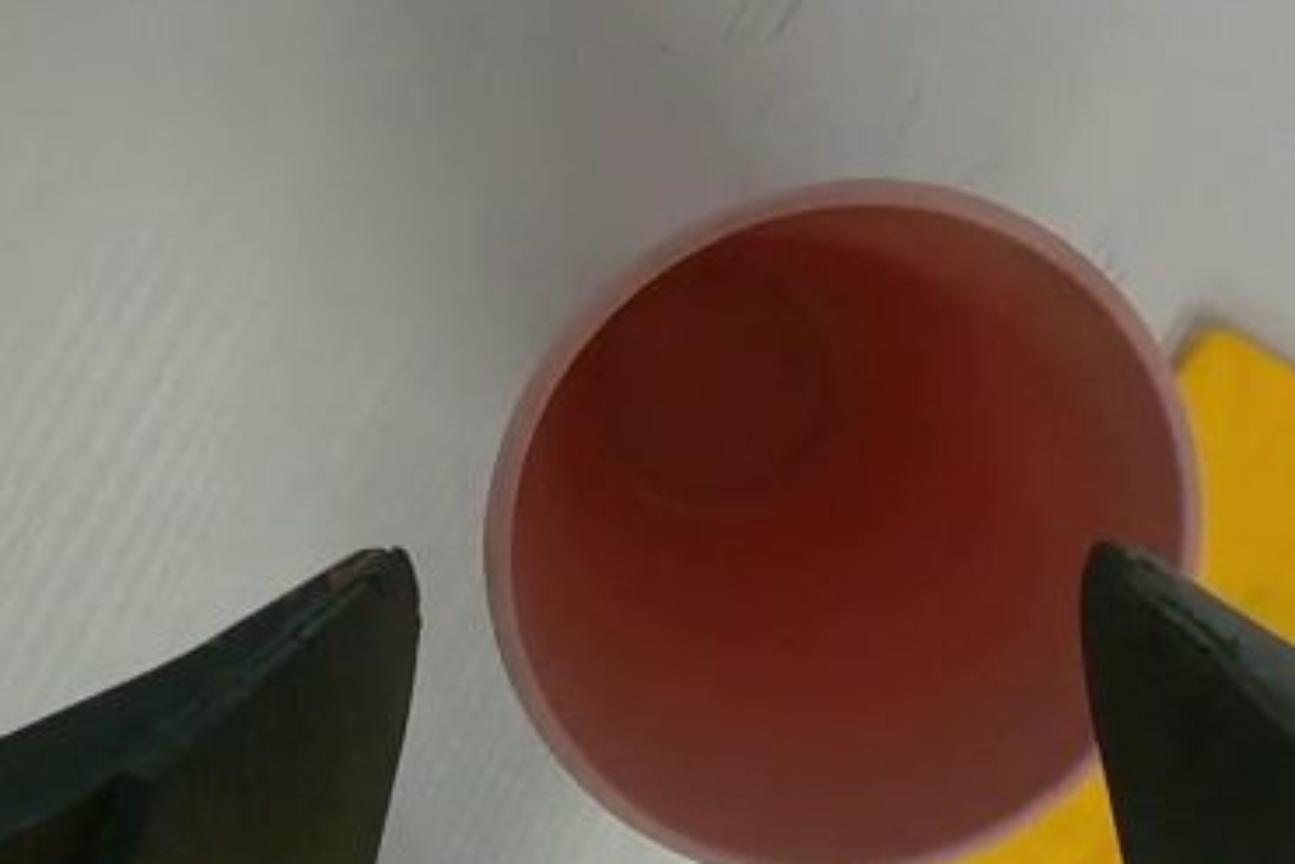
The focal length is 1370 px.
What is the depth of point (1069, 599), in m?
0.19
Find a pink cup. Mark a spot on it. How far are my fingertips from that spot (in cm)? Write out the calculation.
Where the fingertips would meet: pixel (744, 584), depth ~ 14.9 cm
Pink cup: pixel (813, 473), depth ~ 28.9 cm
Ahead = object depth - fingertip depth = 28.9 - 14.9 = 14.0 cm
Right of the fingertips ~ 1.6 cm
Down from the fingertips ~ -0.5 cm
Total distance = sqrt(ahead**2 + right**2 + down**2) = sqrt(14.0**2 + 1.6**2 + (-0.5)**2) = 14.1 cm
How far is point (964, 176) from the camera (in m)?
0.29
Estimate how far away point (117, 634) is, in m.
0.28
